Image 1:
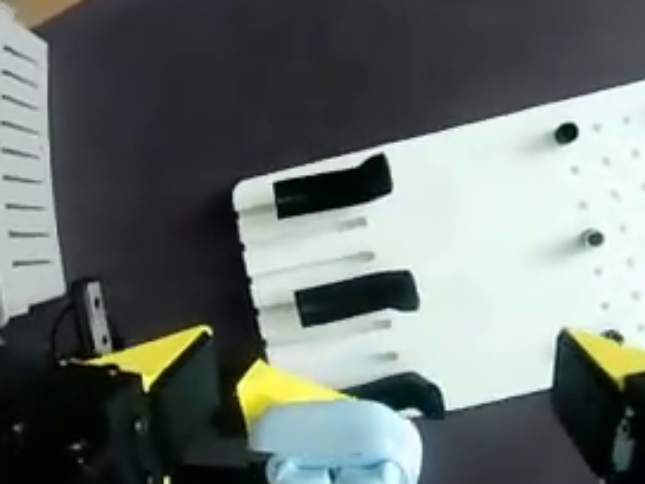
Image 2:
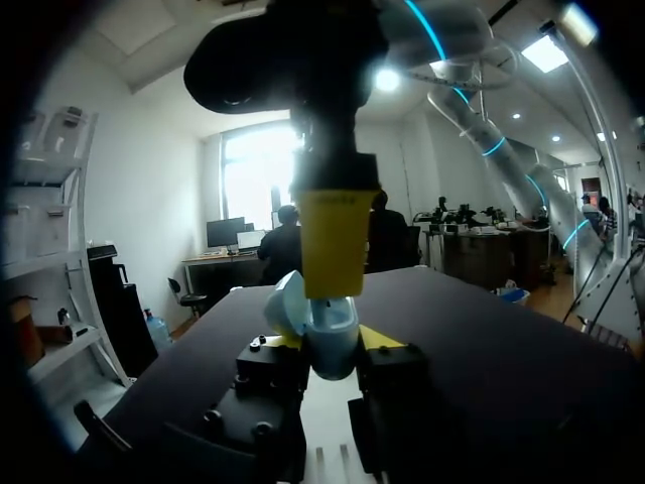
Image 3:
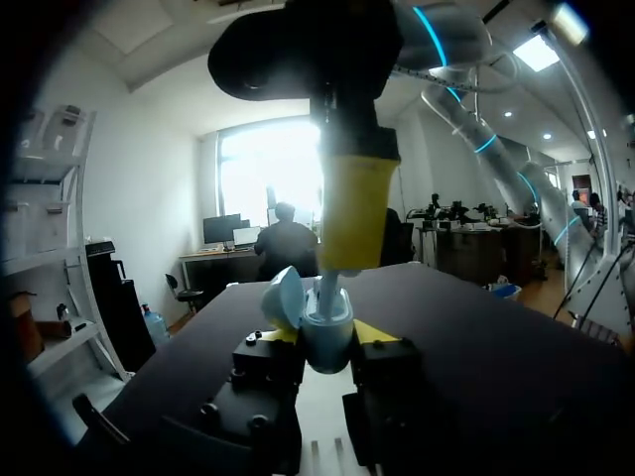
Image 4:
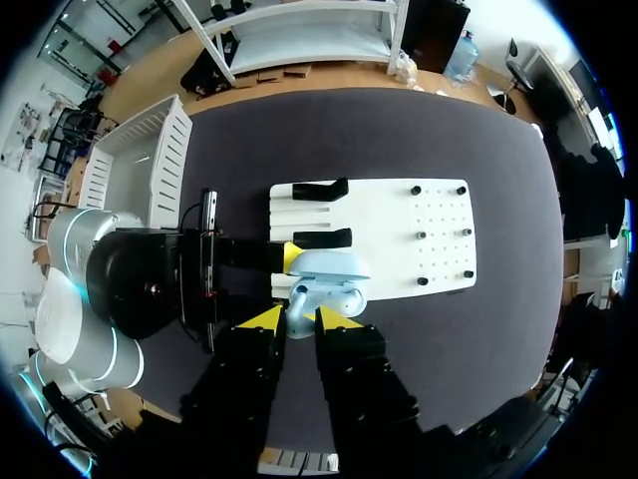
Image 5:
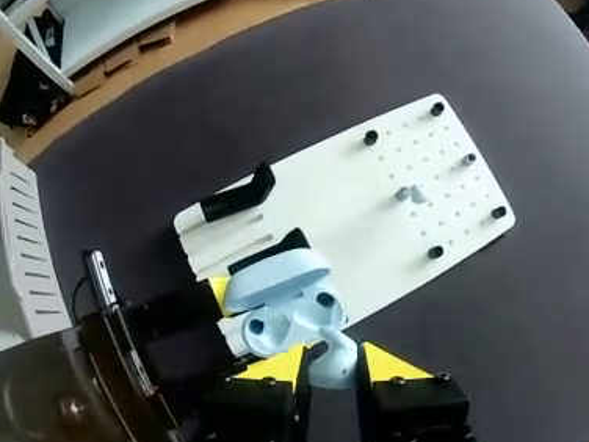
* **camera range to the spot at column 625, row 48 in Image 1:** 0.24 m
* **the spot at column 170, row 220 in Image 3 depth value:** 1.89 m
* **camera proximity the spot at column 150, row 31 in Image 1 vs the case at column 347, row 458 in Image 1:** the case at column 347, row 458 in Image 1
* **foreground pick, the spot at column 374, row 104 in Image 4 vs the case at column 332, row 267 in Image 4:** the case at column 332, row 267 in Image 4
